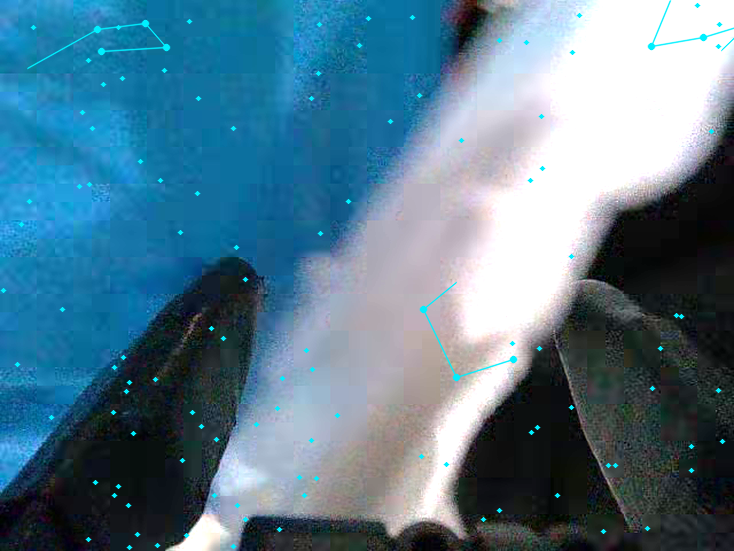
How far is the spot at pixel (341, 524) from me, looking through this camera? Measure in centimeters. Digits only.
5.8
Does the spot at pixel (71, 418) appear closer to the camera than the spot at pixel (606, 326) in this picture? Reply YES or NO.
YES
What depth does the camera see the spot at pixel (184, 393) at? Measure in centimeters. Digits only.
6.6
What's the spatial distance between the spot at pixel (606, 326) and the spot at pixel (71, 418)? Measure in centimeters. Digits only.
8.6
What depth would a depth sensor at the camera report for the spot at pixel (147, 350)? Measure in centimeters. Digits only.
6.8
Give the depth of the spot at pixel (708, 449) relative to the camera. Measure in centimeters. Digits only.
6.2
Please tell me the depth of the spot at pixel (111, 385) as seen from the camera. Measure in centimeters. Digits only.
6.4
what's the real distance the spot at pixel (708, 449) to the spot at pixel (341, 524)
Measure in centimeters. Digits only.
5.0
